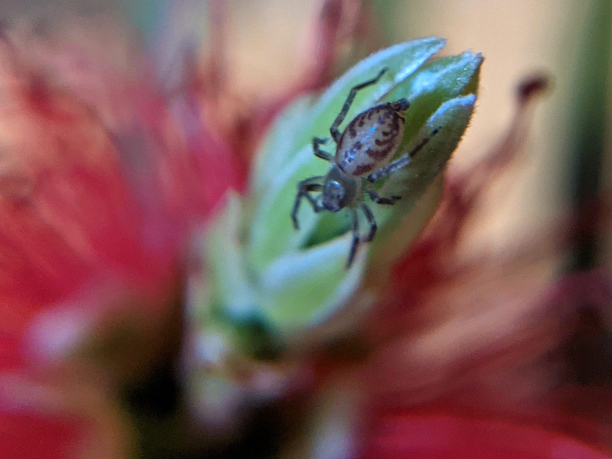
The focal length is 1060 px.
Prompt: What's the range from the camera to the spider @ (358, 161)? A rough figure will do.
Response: around 39 millimeters

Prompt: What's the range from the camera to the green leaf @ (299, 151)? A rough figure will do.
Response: around 35 millimeters

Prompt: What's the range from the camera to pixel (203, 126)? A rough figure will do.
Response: around 49 millimeters

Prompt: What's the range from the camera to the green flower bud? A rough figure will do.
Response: around 34 millimeters

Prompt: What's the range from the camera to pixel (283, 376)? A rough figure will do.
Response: around 39 millimeters

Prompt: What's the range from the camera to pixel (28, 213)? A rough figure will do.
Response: around 48 millimeters

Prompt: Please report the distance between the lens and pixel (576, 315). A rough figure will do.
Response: around 49 millimeters

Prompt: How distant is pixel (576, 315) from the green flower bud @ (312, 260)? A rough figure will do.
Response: around 21 millimeters

